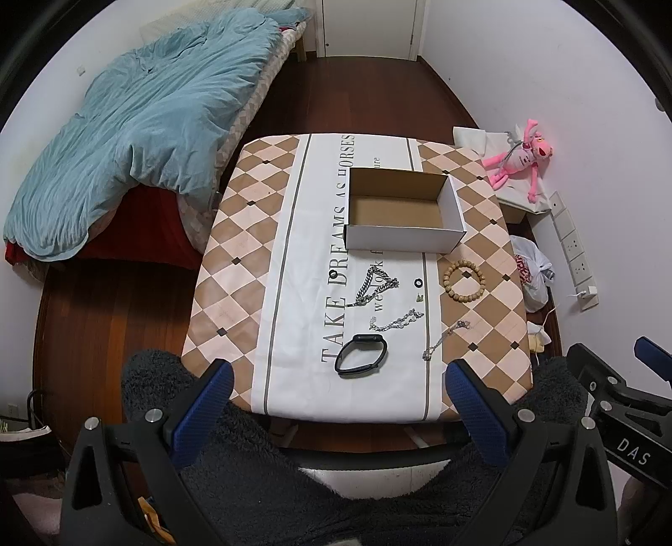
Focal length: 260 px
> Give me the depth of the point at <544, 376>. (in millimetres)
318 mm
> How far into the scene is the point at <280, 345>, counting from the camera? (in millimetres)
358 mm
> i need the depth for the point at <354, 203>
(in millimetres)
445 mm
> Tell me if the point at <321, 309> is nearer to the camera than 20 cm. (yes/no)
No
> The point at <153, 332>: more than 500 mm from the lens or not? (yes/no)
Yes
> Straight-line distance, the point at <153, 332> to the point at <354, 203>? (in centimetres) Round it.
90 cm
